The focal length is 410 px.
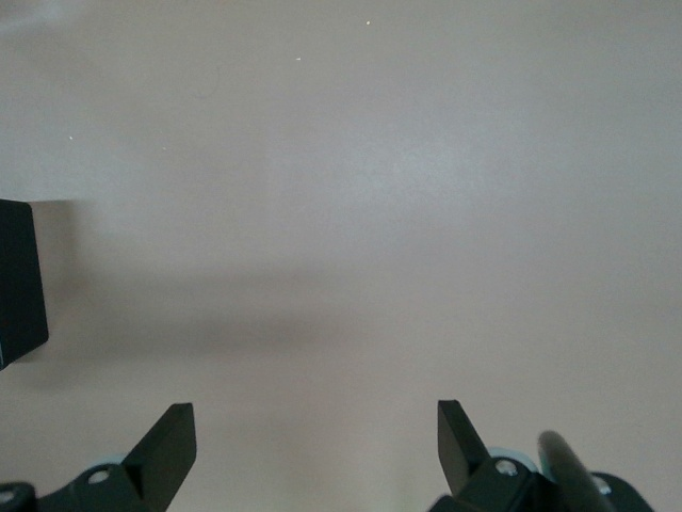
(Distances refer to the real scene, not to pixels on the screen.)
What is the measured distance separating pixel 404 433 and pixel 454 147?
45.7 centimetres

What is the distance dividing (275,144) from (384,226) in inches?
8.05

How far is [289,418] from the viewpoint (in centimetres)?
66.5

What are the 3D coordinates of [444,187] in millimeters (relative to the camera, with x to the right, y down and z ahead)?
(153, -106, 622)

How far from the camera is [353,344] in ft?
2.133

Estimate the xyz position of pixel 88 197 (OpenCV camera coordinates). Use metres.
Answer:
(-0.391, -0.092, 0.628)

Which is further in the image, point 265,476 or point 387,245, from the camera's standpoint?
point 265,476

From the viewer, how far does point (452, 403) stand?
5.62 inches

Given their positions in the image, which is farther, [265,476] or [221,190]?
[265,476]

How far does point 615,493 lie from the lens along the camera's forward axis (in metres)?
0.092

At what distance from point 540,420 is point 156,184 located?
2.338ft

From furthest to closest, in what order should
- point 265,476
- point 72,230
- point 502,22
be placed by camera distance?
point 265,476 > point 72,230 > point 502,22

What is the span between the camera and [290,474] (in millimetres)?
676

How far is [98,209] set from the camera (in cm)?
63.0

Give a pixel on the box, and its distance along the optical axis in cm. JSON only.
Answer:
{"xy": [16, 277], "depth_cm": 57.6}

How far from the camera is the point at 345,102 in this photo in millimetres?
609

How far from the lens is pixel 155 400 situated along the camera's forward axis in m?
0.664

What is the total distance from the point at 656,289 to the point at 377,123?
0.504 meters
